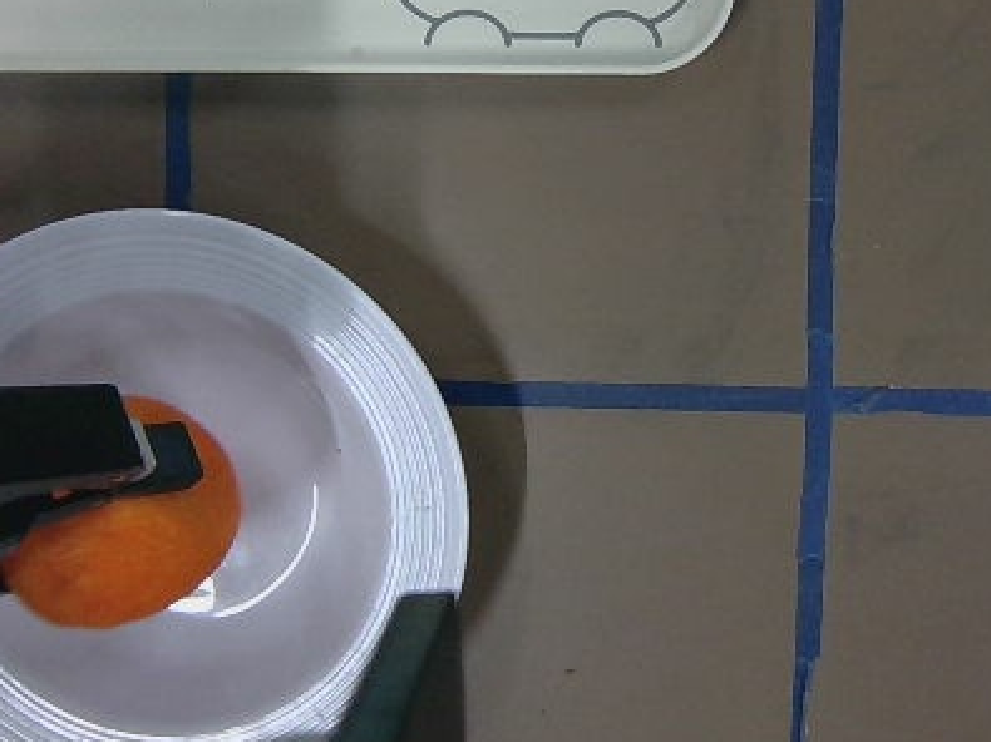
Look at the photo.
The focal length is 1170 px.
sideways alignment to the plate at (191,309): 18 centimetres to the left.
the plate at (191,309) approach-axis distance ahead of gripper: 26 centimetres.
